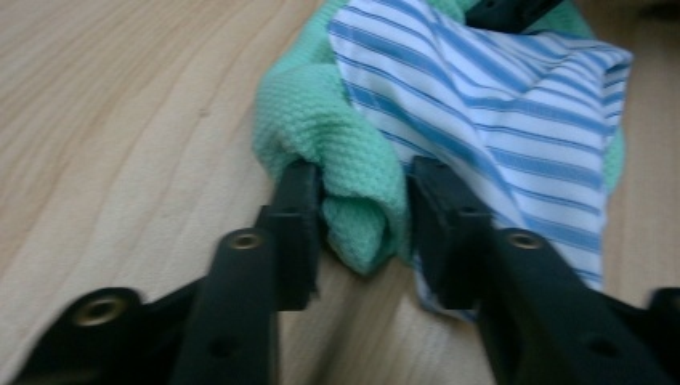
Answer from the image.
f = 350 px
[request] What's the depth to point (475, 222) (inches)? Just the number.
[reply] 2.8
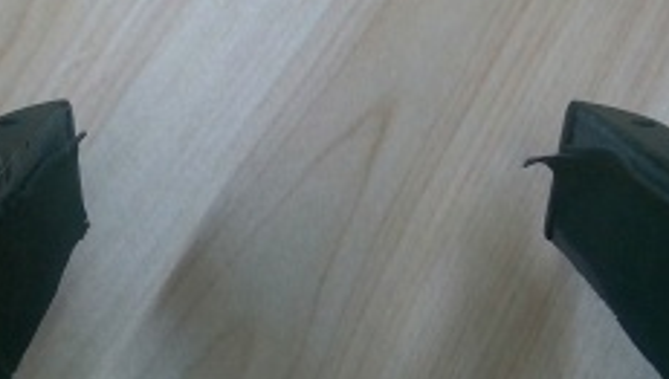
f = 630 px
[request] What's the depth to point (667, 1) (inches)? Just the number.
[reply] 5.0
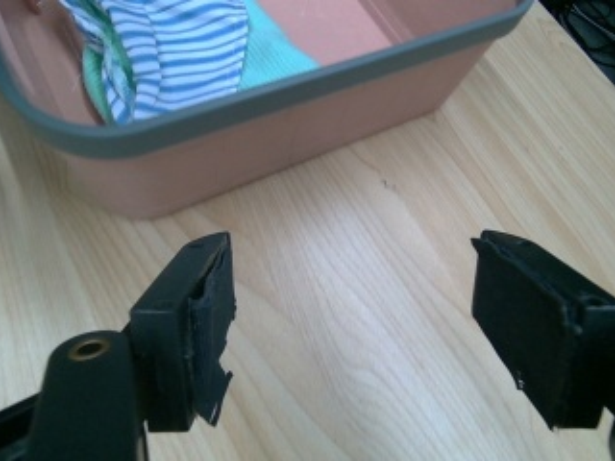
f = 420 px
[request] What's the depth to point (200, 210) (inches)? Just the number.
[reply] 9.3
